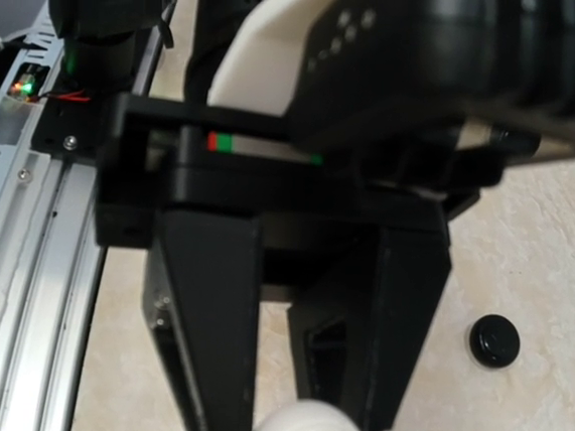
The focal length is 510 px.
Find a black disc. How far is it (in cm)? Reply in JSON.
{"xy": [495, 340], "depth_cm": 43.4}
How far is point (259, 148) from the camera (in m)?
0.113
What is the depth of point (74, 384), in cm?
32.9
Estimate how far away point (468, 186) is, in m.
0.080
